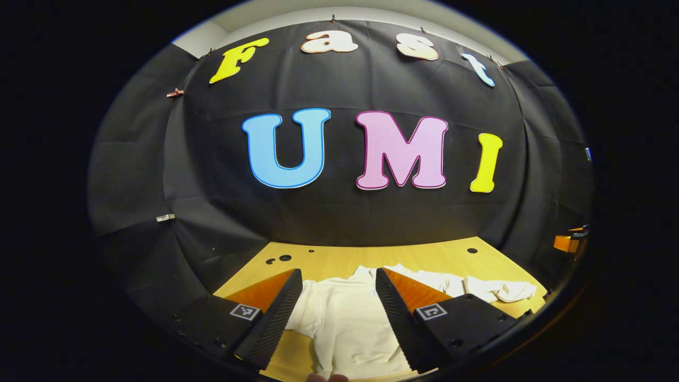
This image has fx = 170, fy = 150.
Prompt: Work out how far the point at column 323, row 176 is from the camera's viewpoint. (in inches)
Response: It's roughly 24.3 in from the lens.

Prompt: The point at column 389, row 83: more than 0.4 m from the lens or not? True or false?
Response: True.

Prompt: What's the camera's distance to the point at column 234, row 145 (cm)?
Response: It's roughly 56.9 cm from the lens.

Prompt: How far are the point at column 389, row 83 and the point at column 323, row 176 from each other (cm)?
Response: About 47.7 cm apart.

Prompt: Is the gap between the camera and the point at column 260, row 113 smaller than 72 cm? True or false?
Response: True.

